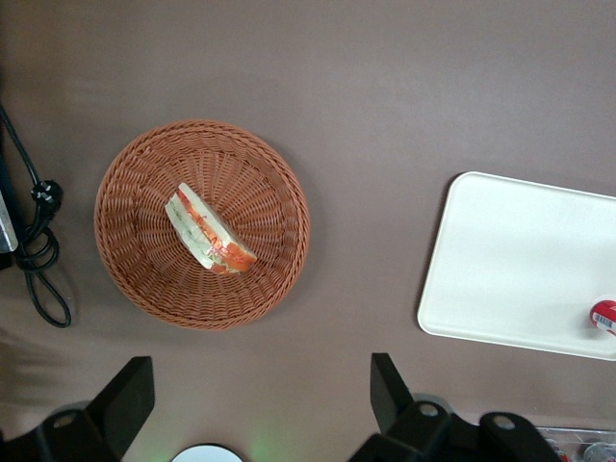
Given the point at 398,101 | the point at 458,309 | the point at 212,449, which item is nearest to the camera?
the point at 398,101

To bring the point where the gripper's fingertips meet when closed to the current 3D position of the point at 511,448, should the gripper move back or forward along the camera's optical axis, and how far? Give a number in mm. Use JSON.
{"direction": "back", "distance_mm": 75}

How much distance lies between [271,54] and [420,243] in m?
0.350

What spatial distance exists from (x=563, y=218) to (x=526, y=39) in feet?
0.874

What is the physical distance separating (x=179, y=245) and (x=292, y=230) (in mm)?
169

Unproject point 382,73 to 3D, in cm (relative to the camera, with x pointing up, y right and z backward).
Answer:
(22.6, 10.0, -51.9)

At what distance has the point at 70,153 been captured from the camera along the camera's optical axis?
0.533 meters

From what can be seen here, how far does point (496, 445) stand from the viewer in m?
0.091

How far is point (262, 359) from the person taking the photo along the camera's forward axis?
0.617 meters

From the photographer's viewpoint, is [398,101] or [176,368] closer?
[398,101]

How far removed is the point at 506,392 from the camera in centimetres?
64.2

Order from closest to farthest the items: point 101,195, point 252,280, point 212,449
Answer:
point 101,195 → point 252,280 → point 212,449

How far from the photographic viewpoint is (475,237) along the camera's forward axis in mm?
575

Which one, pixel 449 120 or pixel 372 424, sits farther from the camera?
pixel 372 424

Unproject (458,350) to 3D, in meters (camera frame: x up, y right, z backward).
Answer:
(-0.192, 0.247, -0.622)

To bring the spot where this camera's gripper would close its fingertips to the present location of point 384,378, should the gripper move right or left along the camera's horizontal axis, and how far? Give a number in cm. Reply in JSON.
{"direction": "right", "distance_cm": 3.7}

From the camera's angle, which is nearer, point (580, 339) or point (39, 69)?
point (39, 69)

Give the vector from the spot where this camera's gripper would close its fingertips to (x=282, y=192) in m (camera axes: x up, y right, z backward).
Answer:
(0.114, -0.027, -0.360)

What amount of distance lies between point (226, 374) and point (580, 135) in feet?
2.174

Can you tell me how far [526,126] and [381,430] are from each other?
552mm

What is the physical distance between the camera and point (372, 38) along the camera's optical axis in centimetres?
50.8

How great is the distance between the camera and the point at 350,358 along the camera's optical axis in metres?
0.621

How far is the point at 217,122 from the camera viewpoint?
47.9 cm

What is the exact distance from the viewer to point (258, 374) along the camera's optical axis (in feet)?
2.046

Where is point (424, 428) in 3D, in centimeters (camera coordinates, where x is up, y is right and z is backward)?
(-5.1, 3.0, -9.7)

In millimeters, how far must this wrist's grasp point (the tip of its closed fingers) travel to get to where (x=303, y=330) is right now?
455

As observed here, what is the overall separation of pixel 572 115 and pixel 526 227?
173 millimetres
